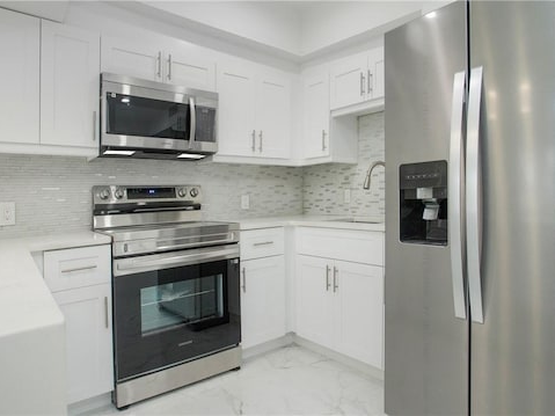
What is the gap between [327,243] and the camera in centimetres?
253

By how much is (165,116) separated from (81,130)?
45 cm

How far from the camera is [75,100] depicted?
6.91 ft

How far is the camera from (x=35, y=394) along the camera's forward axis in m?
0.50

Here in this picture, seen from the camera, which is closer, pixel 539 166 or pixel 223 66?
pixel 539 166

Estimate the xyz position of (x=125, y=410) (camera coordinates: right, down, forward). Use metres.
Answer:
(-0.80, 1.07, 2.06)

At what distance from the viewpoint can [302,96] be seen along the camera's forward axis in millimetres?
3103

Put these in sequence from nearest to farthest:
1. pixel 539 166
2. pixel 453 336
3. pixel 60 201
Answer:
pixel 539 166 < pixel 453 336 < pixel 60 201

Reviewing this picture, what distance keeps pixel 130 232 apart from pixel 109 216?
1.45 feet

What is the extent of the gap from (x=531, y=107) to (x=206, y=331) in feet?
6.63

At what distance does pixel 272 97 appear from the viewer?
297cm

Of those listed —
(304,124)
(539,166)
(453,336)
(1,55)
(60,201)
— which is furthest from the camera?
(304,124)

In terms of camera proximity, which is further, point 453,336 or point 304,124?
point 304,124

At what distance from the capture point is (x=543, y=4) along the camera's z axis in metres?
1.27

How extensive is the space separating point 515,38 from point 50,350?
161 cm

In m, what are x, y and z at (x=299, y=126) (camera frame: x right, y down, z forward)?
(0.18, -0.65, 3.10)

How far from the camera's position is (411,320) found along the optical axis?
1.70 meters

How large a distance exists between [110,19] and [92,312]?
1.64 meters

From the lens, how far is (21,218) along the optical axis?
2.21 m

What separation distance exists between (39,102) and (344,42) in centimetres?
198

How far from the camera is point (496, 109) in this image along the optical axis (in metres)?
1.38

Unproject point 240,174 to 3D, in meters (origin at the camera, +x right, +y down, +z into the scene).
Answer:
(-0.30, -0.28, 3.17)

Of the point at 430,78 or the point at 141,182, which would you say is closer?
the point at 430,78
